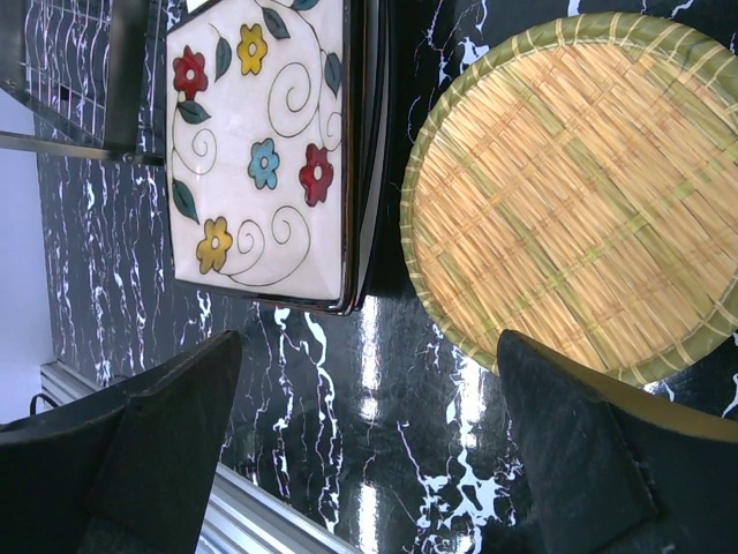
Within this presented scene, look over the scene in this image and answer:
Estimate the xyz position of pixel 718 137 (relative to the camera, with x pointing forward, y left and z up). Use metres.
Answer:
(0.178, -0.138, 0.057)

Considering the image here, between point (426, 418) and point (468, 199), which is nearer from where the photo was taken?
point (468, 199)

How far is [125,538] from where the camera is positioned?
80mm

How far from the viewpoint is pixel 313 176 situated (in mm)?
283

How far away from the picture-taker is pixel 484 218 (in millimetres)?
253

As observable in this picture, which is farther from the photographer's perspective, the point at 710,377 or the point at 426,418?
the point at 426,418

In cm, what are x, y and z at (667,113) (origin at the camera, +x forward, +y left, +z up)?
(19.0, -12.5, 7.2)

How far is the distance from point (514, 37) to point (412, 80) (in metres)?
0.08

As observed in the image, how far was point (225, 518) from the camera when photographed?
0.49 metres

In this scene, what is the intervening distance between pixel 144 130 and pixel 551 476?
56.4 centimetres

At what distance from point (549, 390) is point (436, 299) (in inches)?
6.39

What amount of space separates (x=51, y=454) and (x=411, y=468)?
0.29m

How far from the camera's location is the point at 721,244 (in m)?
0.18

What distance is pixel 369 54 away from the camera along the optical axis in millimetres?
257

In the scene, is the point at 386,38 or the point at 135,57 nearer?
the point at 386,38

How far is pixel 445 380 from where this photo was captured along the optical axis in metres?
0.29

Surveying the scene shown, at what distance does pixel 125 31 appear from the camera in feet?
1.27
